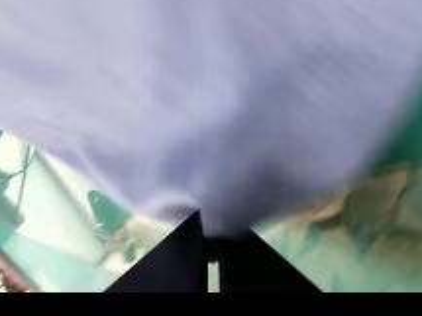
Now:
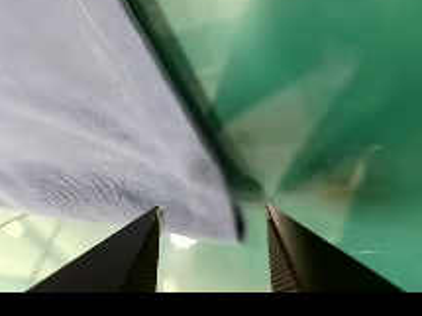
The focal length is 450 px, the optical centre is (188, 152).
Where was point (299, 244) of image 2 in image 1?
on the gripper
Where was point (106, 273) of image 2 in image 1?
on the gripper
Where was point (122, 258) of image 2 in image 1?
on the gripper
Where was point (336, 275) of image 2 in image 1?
on the gripper
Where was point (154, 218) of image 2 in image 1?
on the gripper
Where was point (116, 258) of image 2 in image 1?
on the gripper
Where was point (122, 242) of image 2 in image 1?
on the gripper
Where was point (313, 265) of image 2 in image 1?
on the gripper
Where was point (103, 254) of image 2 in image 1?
on the gripper
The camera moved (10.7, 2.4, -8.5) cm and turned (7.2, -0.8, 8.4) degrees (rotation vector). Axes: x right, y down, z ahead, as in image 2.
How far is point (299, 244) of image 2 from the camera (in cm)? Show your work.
Same point in image 1: it moves with the camera, so can't triangulate
Estimated depth ≈ 13.7 cm
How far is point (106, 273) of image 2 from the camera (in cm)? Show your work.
Same point in image 1: it moves with the camera, so can't triangulate
Estimated depth ≈ 11.3 cm
